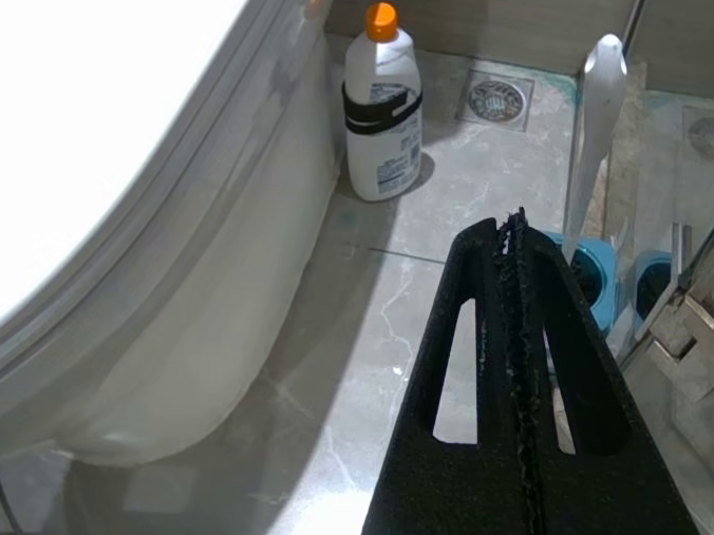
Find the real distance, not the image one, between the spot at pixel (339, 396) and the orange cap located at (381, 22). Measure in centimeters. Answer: 37.8cm
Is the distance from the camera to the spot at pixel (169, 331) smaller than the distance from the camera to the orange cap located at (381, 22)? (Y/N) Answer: Y
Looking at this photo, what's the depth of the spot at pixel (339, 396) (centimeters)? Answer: 72.6cm
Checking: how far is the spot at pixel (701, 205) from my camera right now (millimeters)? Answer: 398mm
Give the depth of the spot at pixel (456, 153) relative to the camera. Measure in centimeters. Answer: 88.2cm
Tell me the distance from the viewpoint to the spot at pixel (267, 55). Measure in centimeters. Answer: 45.5cm
